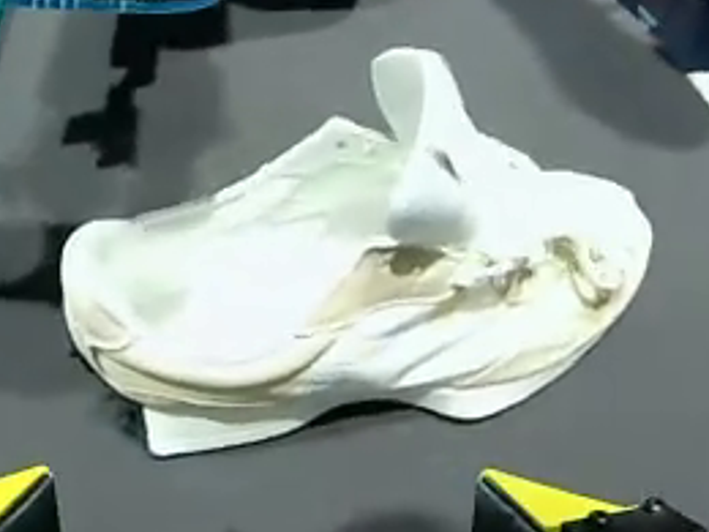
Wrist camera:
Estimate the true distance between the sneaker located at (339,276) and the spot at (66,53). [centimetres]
That's roughly 38.8 centimeters.
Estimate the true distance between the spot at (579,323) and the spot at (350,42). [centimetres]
That's roughly 29.3 centimeters.
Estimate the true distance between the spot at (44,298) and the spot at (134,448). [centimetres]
That's roughly 11.2 centimeters.
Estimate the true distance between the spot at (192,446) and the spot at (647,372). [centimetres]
That's roughly 24.6 centimeters.
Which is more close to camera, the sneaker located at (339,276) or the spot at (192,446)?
The nearer one is the sneaker located at (339,276).
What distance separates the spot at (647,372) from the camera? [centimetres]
Roughly 29.2 centimeters.
